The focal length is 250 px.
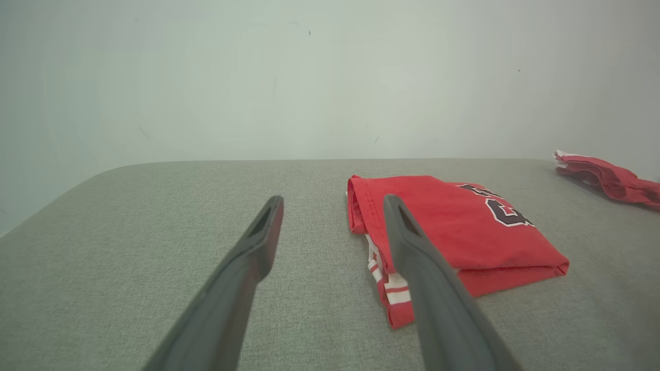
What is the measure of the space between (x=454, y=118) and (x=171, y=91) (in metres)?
0.74

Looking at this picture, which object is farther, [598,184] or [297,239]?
[598,184]

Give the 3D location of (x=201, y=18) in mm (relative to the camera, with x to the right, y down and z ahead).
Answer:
(-279, -388, 526)

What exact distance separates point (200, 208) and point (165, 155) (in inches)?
16.62

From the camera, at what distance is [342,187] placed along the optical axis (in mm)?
394

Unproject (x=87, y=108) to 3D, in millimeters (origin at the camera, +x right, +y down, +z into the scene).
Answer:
(-585, -213, 572)

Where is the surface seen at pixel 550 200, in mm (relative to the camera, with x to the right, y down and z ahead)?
(357, 7, 394)

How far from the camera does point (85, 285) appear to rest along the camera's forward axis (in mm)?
228

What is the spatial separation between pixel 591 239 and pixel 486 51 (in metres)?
0.54

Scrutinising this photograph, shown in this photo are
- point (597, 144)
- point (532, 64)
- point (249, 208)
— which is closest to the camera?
point (249, 208)

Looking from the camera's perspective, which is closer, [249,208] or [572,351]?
[572,351]

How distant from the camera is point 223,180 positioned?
1.348 feet

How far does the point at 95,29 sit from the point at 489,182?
34.12 inches

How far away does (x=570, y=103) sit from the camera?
0.72 meters

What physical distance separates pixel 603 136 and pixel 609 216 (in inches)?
26.11

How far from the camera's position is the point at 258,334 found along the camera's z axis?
7.98 inches

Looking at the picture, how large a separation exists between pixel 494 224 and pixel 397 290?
141 mm

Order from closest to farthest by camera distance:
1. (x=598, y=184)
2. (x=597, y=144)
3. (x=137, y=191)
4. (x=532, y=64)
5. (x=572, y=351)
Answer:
(x=572, y=351) → (x=137, y=191) → (x=598, y=184) → (x=532, y=64) → (x=597, y=144)

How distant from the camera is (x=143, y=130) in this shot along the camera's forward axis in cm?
61.1

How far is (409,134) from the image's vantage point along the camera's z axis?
70.3 cm

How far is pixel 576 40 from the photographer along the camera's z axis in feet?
2.09

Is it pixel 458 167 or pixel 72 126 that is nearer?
pixel 458 167

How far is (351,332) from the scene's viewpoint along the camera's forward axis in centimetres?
20.8
